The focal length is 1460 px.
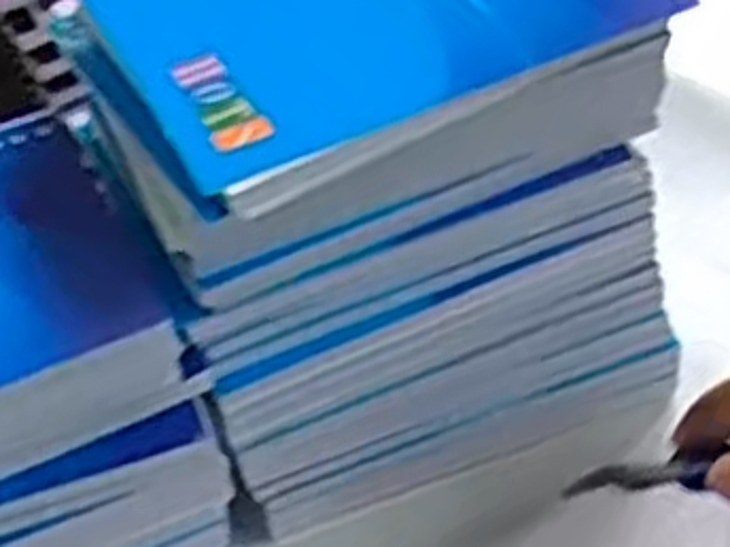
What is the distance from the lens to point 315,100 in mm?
330

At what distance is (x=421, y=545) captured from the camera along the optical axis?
0.418 metres

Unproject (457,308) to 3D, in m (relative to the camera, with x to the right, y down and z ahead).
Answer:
(0.025, 0.009, 0.391)

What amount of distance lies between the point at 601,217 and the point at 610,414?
6.7 centimetres

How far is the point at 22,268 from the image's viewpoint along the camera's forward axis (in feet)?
1.119

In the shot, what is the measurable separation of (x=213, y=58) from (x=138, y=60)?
17mm

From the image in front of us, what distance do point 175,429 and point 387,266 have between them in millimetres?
67

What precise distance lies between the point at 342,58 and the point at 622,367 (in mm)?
138

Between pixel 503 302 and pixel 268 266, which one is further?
pixel 503 302

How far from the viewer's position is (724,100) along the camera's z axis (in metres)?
0.523

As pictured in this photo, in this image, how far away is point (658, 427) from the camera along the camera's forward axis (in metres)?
0.438

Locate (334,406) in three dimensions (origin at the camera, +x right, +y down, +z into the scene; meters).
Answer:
(-0.008, 0.035, 0.389)

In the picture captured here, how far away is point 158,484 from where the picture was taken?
0.365 meters

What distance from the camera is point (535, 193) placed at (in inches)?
15.02

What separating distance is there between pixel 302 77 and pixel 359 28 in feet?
0.073

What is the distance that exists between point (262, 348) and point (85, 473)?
0.052m

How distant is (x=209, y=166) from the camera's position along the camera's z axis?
12.63 inches

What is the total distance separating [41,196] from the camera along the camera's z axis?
0.355 m

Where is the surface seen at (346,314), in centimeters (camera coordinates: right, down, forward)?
(-0.5, 1.1, 37.6)
